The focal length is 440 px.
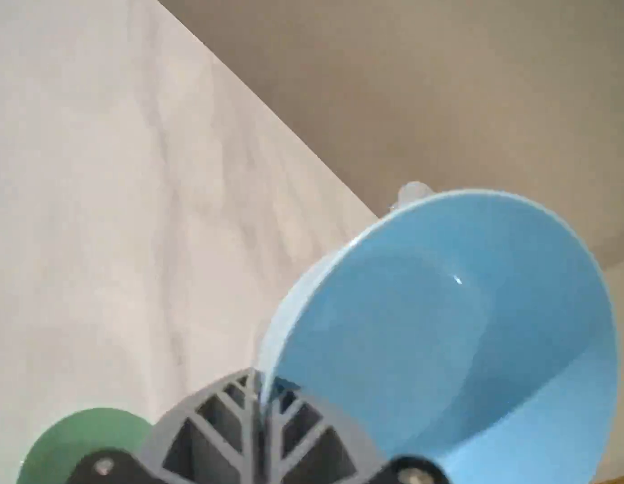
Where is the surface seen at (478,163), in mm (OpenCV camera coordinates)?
(416, -193, 1107)

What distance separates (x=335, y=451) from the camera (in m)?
0.09

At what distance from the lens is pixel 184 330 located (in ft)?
1.36

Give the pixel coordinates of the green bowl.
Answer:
(63, 468)

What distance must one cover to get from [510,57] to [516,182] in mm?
324

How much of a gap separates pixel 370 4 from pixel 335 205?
1.445 feet

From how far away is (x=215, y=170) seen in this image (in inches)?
22.77

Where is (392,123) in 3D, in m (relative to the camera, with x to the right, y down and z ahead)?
(0.197, -0.283, 1.063)

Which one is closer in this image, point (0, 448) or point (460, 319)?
point (460, 319)

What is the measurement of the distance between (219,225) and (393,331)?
38.2cm

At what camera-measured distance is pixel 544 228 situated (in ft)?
0.52

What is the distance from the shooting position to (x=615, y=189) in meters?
1.10

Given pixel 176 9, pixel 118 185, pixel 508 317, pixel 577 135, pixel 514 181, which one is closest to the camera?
pixel 508 317

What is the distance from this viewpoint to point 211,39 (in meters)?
0.97

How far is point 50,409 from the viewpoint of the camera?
0.28 m

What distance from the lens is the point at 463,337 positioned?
192 millimetres

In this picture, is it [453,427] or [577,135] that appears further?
[577,135]

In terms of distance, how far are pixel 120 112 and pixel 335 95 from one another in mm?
639
